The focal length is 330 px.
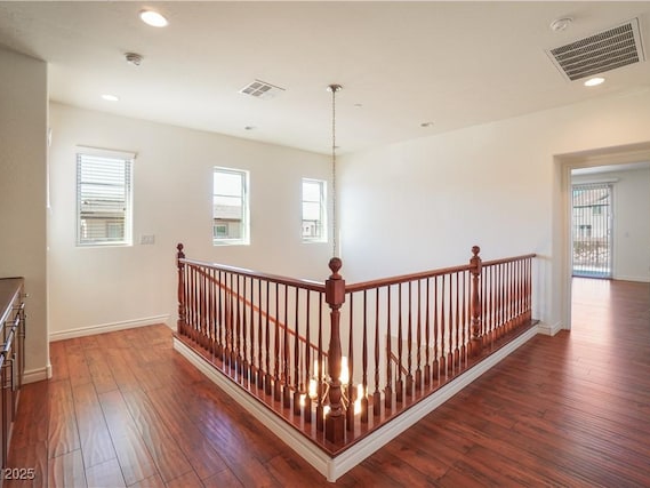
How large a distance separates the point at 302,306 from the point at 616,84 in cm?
534

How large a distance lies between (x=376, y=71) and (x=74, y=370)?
3927 millimetres

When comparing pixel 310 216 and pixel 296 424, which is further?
pixel 310 216

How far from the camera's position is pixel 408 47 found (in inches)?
104

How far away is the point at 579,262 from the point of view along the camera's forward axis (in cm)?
923

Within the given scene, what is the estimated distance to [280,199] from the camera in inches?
235

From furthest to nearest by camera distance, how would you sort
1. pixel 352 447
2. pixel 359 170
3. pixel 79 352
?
1. pixel 359 170
2. pixel 79 352
3. pixel 352 447

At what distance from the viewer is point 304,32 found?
248cm

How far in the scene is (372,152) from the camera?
6075mm

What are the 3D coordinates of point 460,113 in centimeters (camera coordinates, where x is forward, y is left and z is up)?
(415, -172, 164)

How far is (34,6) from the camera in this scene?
7.40 ft

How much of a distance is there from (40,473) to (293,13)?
10.2 ft

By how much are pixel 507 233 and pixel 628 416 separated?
2.55 m

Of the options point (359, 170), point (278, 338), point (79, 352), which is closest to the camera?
point (278, 338)

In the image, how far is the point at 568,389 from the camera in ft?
8.78

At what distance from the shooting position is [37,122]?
2891mm

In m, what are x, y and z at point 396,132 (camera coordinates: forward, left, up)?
(5.00, -1.09, 1.69)

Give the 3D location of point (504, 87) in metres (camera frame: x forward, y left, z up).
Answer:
(3.36, -1.84, 1.60)

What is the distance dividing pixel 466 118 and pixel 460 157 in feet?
2.15

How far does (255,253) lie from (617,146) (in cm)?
501

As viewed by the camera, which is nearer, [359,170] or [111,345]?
[111,345]

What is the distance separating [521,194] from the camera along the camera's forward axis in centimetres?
425
